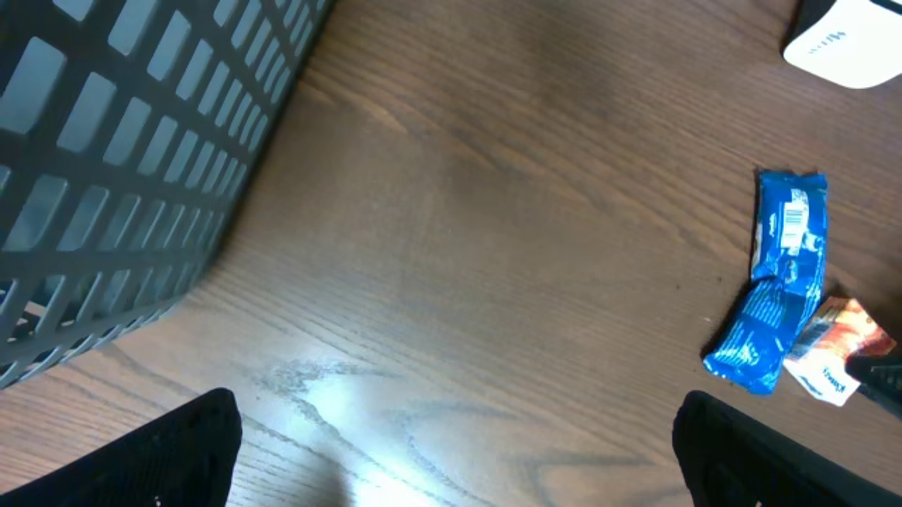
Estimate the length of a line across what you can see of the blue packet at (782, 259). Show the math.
Actual size ≈ 18.7 cm
Opposite edges: (745, 386), (807, 176)
Apparent size = sqrt((807 - 745)^2 + (386 - 176)^2) = 219 px
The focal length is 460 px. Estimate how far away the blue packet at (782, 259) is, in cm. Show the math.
Distance from the camera = focal length * actual size / apparent size = 460 * 18.7 / 219 = 39.3 cm
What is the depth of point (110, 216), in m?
0.18
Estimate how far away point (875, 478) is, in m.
0.40
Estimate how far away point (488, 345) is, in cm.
37.0
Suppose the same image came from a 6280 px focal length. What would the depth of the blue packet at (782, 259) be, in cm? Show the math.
Distance from the camera = focal length * actual size / apparent size = 6280 * 18.7 / 219 = 536.2 cm
